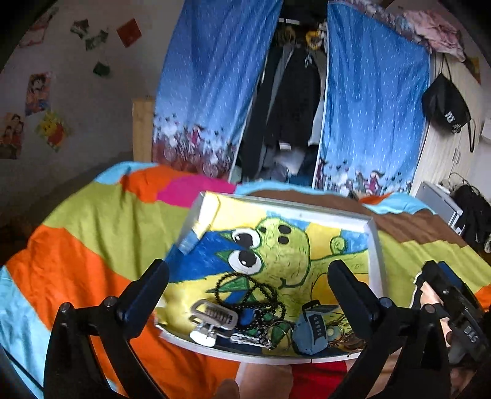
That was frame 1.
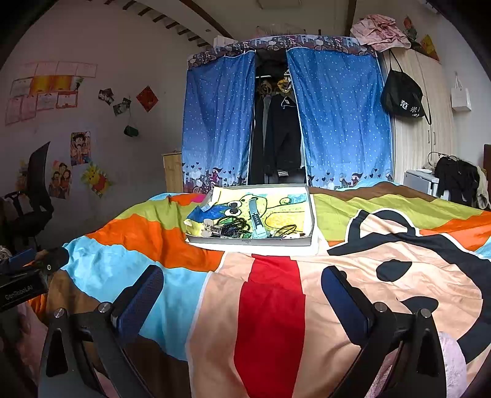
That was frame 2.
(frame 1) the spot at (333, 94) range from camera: 74.4 cm
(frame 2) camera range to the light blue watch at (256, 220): 48.0 cm
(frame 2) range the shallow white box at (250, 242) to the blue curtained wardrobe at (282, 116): 111.2 cm
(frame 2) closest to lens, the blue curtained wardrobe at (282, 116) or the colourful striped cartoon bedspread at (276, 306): the colourful striped cartoon bedspread
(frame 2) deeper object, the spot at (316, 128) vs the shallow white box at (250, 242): the spot at (316, 128)
